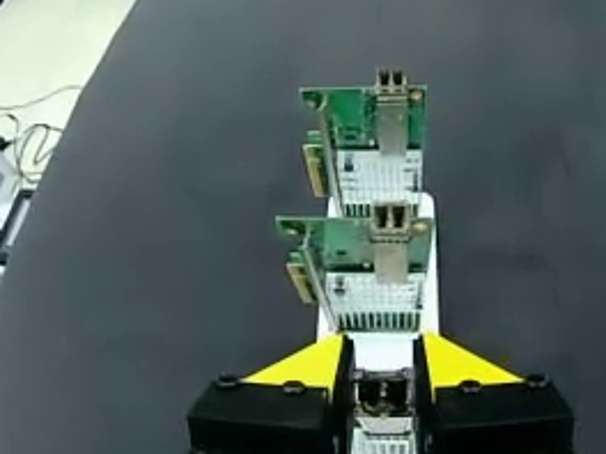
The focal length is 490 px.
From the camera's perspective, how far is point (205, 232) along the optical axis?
0.382m

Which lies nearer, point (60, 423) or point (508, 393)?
point (508, 393)

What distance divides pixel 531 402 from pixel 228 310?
0.274 metres

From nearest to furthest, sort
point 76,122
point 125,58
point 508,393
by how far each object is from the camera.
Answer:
point 508,393, point 76,122, point 125,58

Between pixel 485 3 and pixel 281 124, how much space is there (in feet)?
0.895

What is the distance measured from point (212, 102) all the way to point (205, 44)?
9.9 cm

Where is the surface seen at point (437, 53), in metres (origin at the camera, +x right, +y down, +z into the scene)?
(0.128, -0.169, 0.439)

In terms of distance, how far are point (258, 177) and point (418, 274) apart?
8.19 inches

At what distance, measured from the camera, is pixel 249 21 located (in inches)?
20.42

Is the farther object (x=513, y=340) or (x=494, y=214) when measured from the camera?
(x=494, y=214)

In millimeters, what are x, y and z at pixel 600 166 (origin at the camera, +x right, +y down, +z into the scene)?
(240, -45, 341)

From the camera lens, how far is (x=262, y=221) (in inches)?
14.87

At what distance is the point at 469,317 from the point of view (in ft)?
1.005

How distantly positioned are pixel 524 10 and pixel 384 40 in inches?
6.54

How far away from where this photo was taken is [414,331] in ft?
0.959

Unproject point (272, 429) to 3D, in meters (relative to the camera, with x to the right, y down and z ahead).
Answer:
(-0.008, 0.042, 0.094)

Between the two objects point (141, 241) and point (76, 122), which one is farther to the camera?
point (76, 122)

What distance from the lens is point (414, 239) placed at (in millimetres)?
196

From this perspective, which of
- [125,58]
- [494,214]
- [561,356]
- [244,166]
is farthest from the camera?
[125,58]

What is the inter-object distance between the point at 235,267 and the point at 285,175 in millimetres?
88

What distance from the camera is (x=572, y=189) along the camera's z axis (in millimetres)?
336

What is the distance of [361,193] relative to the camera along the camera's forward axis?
0.302m

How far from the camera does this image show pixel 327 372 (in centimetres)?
11.6
